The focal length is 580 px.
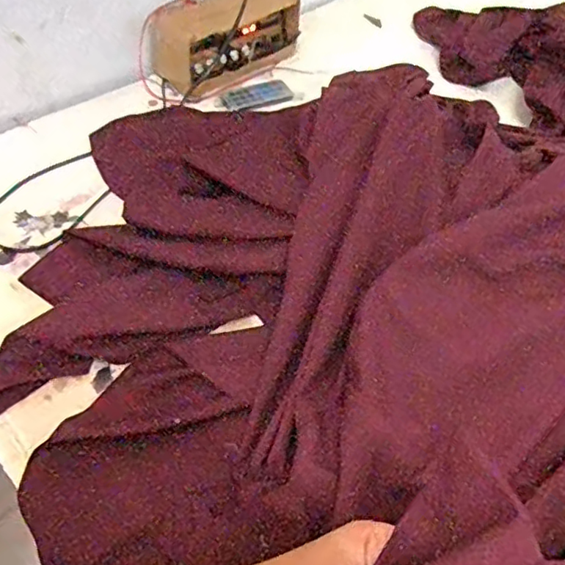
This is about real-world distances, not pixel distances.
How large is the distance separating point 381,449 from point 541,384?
11.5 cm

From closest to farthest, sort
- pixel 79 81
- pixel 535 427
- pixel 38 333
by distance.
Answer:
pixel 535 427 < pixel 38 333 < pixel 79 81

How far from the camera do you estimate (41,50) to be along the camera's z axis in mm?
626

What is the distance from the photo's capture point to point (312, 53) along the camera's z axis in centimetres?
75.8

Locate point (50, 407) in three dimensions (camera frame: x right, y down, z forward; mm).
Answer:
(-178, 96, 444)

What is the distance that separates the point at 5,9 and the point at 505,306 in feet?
1.67

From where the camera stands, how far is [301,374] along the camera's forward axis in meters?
0.43

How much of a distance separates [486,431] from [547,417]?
0.126 ft

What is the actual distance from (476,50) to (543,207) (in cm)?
38.0

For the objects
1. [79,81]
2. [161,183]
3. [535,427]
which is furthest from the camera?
[79,81]

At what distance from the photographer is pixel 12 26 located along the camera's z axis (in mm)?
561

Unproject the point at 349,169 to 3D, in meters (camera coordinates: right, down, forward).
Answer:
(0.060, -0.101, 0.515)

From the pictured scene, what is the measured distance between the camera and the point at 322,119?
55.9 centimetres

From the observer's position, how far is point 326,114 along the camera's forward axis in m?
0.56

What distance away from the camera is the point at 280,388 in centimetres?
43.0

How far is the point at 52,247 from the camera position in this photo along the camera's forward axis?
21.12 inches

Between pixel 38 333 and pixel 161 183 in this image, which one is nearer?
pixel 38 333

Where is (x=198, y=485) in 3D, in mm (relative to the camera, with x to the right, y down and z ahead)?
(-57, 139, 394)

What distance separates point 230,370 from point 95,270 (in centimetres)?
15.0

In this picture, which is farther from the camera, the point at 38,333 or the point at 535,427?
the point at 38,333

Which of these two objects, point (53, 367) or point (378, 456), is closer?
point (378, 456)

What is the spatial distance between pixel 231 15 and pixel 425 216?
376mm

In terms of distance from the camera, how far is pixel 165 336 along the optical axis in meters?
0.47
